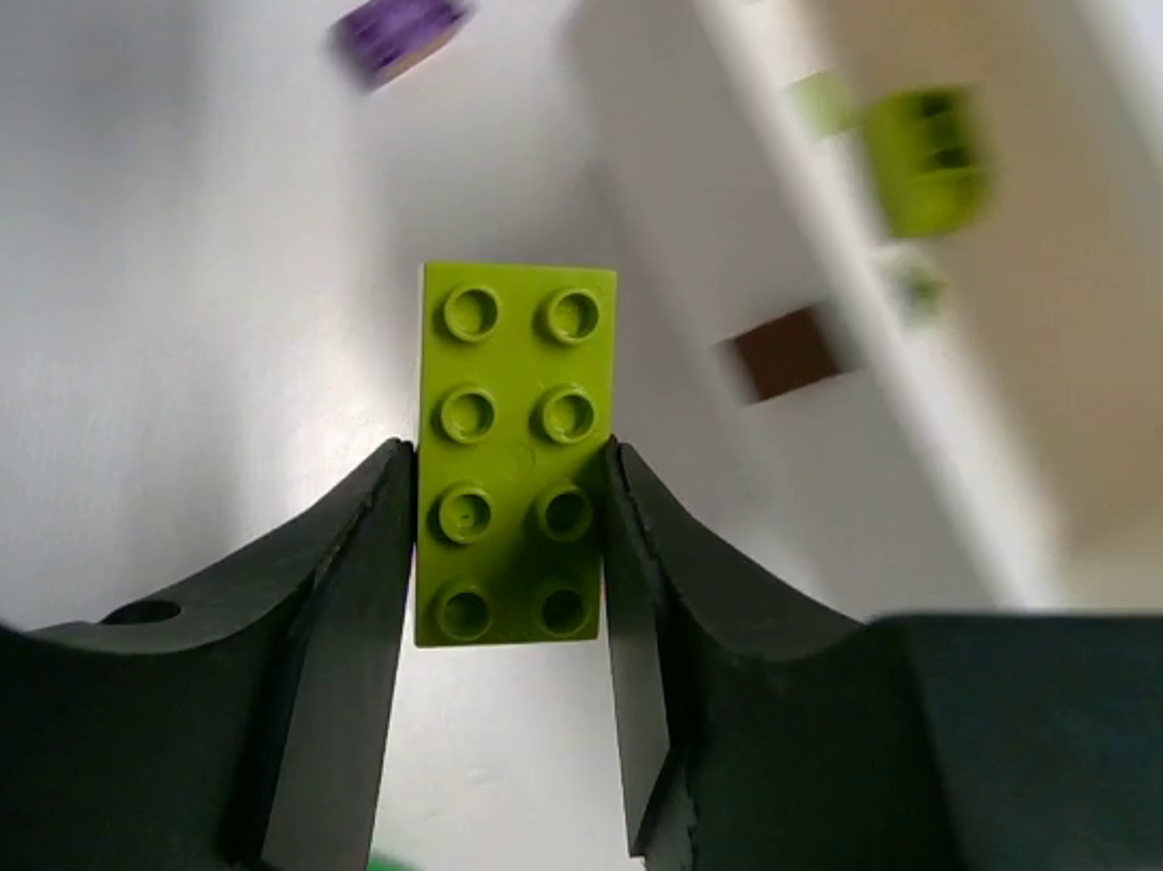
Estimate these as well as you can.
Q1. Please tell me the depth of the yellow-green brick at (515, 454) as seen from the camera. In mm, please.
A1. Approximately 134 millimeters.

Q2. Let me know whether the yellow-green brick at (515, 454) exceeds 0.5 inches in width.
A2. Yes

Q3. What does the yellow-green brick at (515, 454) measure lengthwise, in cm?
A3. 6.1 centimeters.

